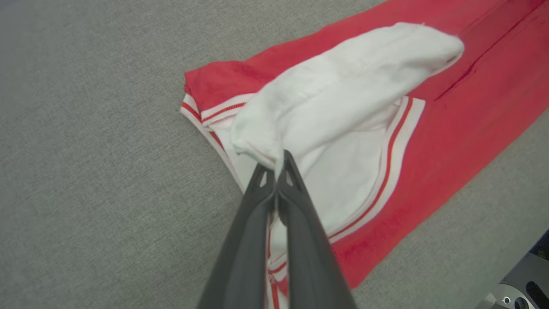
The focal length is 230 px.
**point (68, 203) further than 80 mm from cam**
Yes

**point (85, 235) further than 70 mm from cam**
Yes

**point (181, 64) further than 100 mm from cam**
Yes

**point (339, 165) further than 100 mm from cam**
Yes

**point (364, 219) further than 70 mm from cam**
Yes

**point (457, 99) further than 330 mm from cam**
No

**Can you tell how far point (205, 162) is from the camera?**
Measured from the camera, point (205, 162) is 166 mm away.

